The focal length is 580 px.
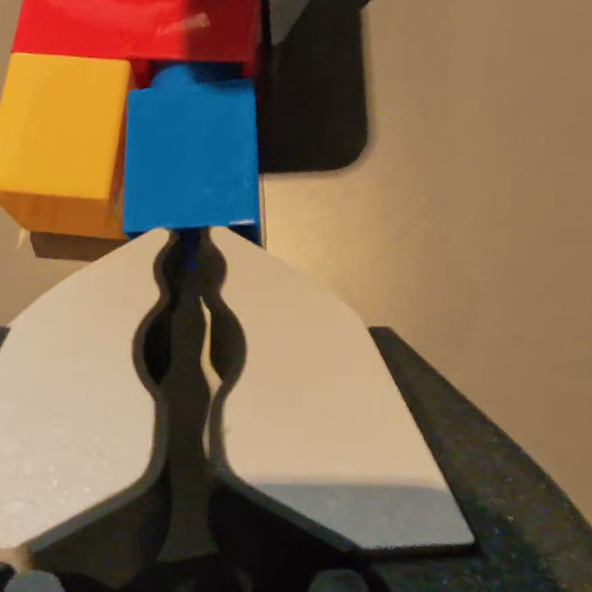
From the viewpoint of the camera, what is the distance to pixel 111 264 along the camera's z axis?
0.10 m

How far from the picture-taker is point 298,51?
0.575 feet

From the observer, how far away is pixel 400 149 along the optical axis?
0.17 meters

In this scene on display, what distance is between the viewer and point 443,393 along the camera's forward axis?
3.47 inches

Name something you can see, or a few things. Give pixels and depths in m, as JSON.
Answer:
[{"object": "blue block", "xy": [193, 152], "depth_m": 0.132}, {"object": "yellow block", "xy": [59, 140], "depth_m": 0.130}, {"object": "red two-stud block", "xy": [137, 29], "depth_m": 0.139}]

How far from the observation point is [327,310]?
0.331 feet

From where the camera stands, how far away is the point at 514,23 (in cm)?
18.0
